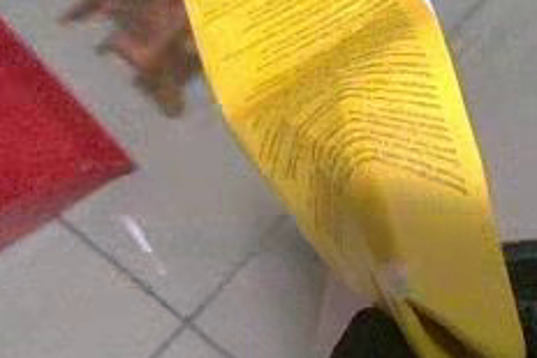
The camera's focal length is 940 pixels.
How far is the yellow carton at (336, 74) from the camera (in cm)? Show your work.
Physical size ≈ 3.2 cm
Edge pixels: (229, 129), (438, 24)
Size in pixels = sqrt((438 - 229)^2 + (129 - 24)^2) = 234 px
Depth = focal length * physical size / size in pixels = 940 * 3.2 / 234 = 12.9 cm
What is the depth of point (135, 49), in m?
0.688
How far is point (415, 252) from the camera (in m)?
0.089
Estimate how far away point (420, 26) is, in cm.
12.6
